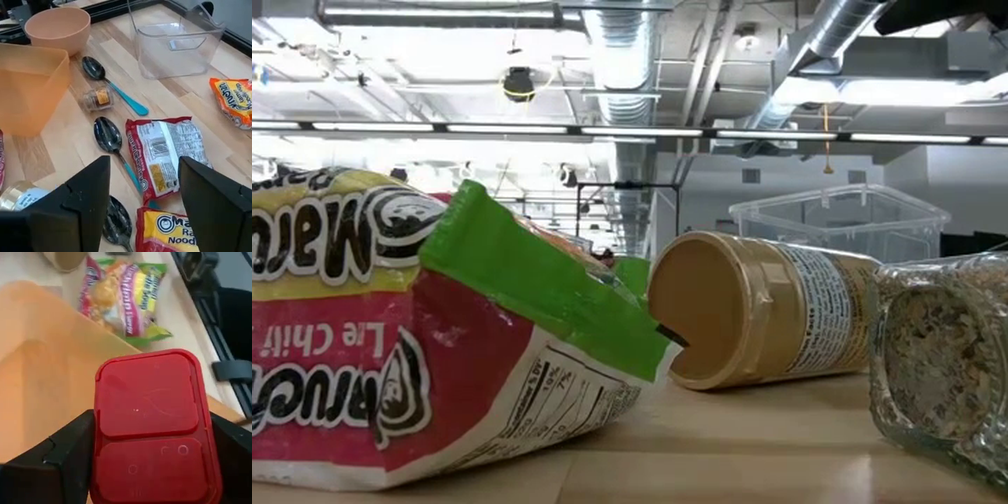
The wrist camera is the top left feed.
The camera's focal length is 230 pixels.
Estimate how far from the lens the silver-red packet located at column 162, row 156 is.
About 32.7 centimeters.
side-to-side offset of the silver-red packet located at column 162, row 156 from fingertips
Right: 4.5 centimeters.
